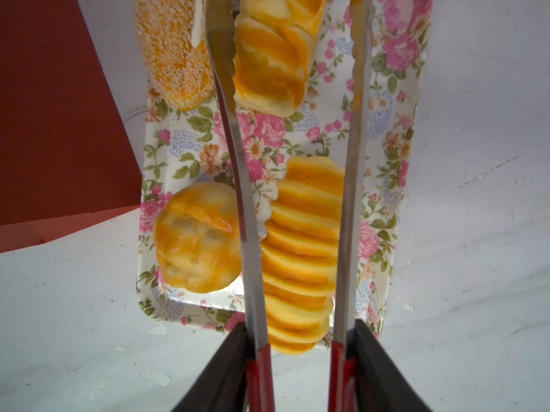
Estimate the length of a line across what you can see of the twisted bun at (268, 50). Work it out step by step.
Actual span ≈ 5.2 cm
Edges: (235, 43), (313, 60)
Apparent span = √((313 − 235)² + (60 − 43)²) = 80 px
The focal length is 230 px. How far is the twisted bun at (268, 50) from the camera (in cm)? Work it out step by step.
Depth = focal length × actual span ÷ apparent span = 230 × 5.2 ÷ 80 = 14.9 cm
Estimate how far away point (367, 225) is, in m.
0.203
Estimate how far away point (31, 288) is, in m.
0.226
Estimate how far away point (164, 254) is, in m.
0.165
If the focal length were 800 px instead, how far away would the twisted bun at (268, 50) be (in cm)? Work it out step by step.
Depth = focal length × actual span ÷ apparent span = 800 × 5.2 ÷ 80 = 52.0 cm
